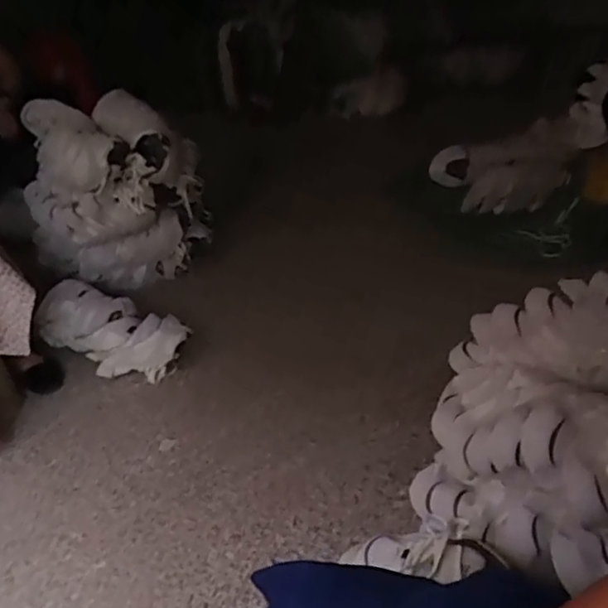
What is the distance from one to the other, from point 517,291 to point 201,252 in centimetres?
91.3

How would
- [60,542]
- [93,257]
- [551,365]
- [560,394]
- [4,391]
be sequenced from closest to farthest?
[560,394] → [551,365] → [60,542] → [4,391] → [93,257]

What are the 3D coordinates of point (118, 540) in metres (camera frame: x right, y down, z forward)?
(-0.325, 0.415, 1.085)

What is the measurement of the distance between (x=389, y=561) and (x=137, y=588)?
430mm

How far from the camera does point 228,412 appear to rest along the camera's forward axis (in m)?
1.418

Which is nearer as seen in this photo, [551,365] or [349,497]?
[551,365]

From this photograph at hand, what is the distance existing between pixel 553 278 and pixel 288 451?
0.869m

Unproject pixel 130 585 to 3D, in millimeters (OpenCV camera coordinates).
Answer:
(-283, 459, 1008)

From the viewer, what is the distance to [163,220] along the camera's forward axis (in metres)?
1.780

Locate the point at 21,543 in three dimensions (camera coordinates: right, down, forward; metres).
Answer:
(-0.504, 0.429, 1.106)

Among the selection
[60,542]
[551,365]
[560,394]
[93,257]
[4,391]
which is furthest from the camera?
[93,257]

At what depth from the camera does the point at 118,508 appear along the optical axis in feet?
3.755

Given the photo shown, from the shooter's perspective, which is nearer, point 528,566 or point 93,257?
point 528,566

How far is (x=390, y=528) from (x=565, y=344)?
409 mm

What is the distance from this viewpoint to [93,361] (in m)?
1.533

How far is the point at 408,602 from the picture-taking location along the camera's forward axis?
48.9 cm

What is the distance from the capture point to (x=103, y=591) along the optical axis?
100.6 centimetres

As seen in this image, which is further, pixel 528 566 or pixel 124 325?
pixel 124 325

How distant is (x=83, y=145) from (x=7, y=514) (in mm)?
923

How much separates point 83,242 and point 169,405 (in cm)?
58.2

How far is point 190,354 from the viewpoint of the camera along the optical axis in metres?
1.475

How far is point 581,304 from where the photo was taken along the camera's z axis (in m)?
0.928

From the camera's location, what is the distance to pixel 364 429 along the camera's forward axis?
1203 mm
